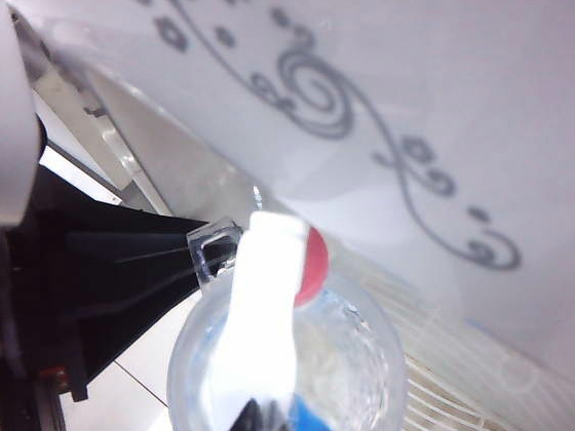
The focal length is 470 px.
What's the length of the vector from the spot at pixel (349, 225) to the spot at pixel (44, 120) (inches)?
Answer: 12 inches
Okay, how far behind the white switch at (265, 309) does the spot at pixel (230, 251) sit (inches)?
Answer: 4 inches
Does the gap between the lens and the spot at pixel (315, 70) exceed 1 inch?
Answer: yes
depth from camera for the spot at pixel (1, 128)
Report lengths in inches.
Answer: 4 inches
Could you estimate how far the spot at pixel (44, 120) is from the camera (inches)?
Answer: 12 inches
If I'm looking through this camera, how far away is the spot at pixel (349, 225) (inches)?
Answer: 3 inches
